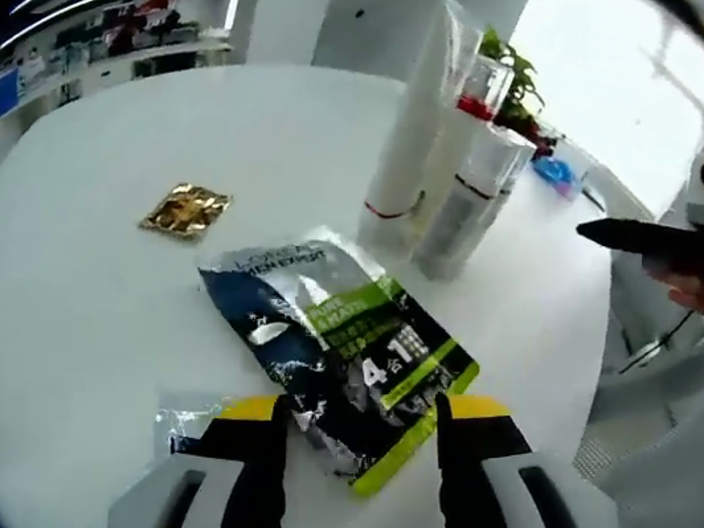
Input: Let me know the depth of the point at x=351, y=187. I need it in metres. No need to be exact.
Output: 0.28m
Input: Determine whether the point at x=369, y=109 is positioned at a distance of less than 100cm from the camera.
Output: yep
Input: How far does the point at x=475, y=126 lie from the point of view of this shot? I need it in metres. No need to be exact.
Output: 0.17m
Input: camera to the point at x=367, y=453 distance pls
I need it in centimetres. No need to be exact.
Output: 11cm
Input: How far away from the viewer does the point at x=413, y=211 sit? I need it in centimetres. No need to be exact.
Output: 23cm
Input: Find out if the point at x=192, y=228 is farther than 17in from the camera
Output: nope
